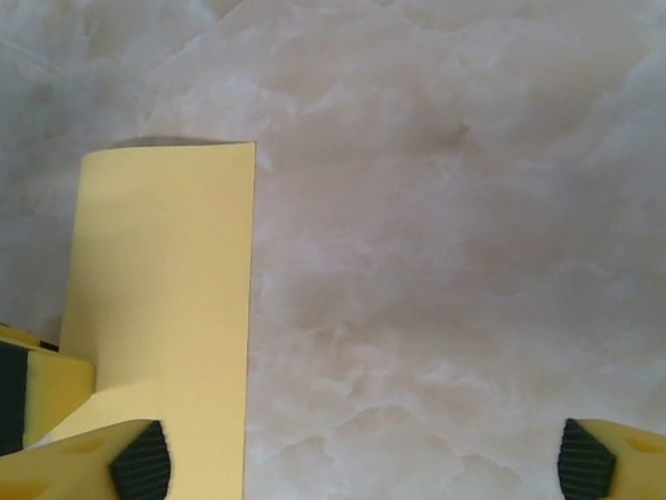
What's the depth to the paper near (165,269)?
A: 4 inches
B: 10 inches
C: 5 inches
D: 7 inches
-> B
How far is the surface at (112,398) from the surface at (620,232)?
A: 9 inches
B: 2 inches
C: 4 inches
-> A
Find the distance between the surface at (246,411) and the paper near (165,269).
A: 2 inches
B: 3 inches
C: 5 inches
D: 1 inch
-> B
Give the depth of the surface at (112,398) relative to the camera.
A: 5 inches
B: 19 inches
C: 10 inches
D: 39 inches
-> C
Is the surface at (246,474) further back in the scene than the surface at (622,431)?
A: No
B: Yes
-> B
